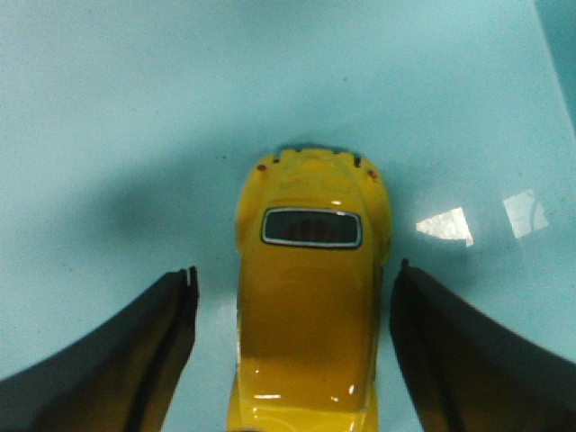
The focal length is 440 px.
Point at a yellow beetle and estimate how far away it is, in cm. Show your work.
Pixel: (315, 220)
Endpoints: (239, 288), (379, 294)
Size in pixels = √((379 − 239)² + (294 − 288)²) = 140 px
Actual size ≈ 3.8 cm
Distance = focal length × actual size ÷ size in pixels = 440 × 3.8 ÷ 140 = 11.9 cm
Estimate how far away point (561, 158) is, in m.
0.144
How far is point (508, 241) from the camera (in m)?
0.148
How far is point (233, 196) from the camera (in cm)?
15.4
